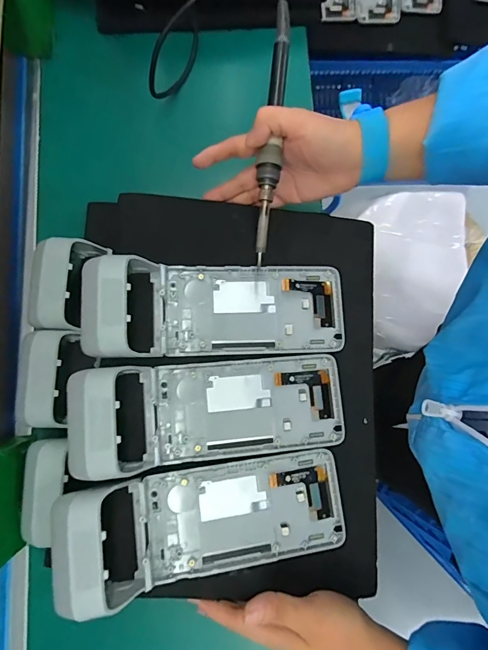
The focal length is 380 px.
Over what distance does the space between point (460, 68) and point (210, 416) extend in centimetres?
32.6

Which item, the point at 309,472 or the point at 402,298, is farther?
the point at 402,298

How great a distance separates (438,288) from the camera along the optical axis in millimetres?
688

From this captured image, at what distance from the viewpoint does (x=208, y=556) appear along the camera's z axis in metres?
0.30

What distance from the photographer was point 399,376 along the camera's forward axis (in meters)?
0.84

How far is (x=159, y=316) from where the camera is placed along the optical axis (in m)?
0.34

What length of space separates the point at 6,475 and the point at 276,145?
34.1 centimetres

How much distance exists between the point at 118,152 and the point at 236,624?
0.47 meters

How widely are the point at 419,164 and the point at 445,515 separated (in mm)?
265

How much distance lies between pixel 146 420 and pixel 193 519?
0.09 meters

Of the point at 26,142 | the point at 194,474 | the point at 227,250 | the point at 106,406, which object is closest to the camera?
the point at 106,406

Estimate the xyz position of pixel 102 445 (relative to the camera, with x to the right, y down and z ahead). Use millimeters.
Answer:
(-100, 85, 268)

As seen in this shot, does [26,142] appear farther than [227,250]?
Yes

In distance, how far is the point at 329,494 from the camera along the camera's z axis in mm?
328

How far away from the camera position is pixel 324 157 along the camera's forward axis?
0.983ft

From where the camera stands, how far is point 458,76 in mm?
273

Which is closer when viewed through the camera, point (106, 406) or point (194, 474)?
point (106, 406)

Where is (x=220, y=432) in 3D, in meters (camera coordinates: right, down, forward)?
(-0.020, 0.092, 0.326)

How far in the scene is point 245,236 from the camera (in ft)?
1.17

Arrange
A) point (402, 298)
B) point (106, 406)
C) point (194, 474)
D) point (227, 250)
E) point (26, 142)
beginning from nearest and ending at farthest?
point (106, 406), point (194, 474), point (227, 250), point (26, 142), point (402, 298)

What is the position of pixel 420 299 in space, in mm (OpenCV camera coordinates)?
(318, -47, 688)

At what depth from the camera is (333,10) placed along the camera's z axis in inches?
28.02

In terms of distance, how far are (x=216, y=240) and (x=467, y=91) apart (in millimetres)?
218
